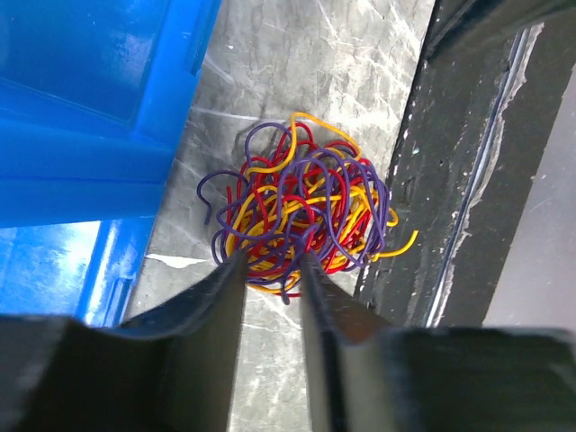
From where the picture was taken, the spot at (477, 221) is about 244 mm away.
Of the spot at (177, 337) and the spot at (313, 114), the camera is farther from the spot at (313, 114).
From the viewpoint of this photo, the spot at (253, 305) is 213 mm away.
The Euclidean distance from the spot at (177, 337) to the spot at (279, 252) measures 94 mm.
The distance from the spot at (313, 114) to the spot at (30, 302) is 174 mm.
